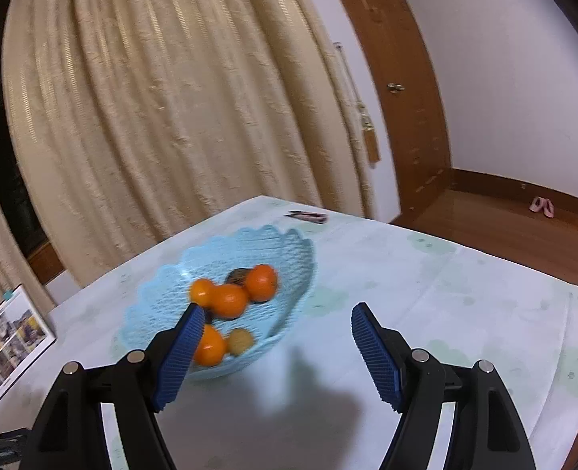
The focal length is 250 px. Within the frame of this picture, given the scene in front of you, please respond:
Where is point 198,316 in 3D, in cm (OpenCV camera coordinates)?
(-4.1, 3.7, 10.2)

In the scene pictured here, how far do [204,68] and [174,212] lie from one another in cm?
50.8

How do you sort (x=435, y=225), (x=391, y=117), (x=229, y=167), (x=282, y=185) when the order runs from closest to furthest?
(x=229, y=167) < (x=282, y=185) < (x=391, y=117) < (x=435, y=225)

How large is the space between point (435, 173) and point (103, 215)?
213.4cm

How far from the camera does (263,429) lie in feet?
0.439

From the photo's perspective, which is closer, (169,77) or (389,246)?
(389,246)

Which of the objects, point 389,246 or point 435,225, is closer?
point 389,246

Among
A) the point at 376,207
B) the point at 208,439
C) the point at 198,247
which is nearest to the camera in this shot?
the point at 208,439

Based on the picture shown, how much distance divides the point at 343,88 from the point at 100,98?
2.756ft

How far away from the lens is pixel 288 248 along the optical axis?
10.82 inches

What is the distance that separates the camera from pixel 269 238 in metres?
0.297

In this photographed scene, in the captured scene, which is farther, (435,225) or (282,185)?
(435,225)

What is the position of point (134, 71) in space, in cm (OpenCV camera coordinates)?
(-47.0, -52.1, 52.6)

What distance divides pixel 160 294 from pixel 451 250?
1.146 feet

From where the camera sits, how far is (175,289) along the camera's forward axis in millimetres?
285

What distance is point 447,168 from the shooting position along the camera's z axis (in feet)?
6.139

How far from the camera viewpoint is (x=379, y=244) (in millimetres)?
290

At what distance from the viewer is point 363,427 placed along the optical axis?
0.383 feet

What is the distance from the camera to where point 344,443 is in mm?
110

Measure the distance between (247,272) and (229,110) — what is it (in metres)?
0.661

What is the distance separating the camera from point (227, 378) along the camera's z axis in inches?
7.17

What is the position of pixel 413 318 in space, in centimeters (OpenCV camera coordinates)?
(10.6, 6.9, 18.1)

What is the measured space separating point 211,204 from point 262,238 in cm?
46.7
